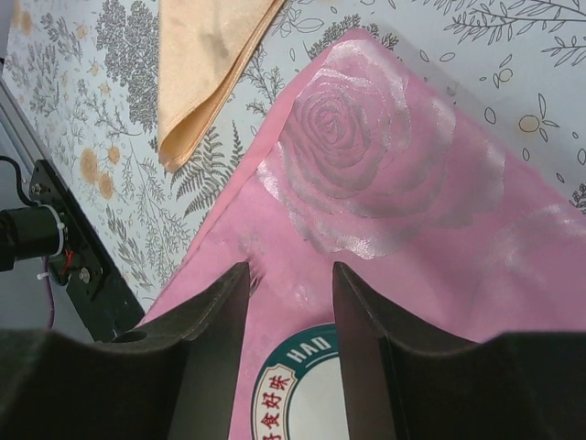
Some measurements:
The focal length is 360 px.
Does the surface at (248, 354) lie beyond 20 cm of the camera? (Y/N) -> Y
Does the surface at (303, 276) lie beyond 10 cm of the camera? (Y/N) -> Y
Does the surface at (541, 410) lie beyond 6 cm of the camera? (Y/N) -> N
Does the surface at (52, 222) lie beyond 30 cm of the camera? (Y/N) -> Y
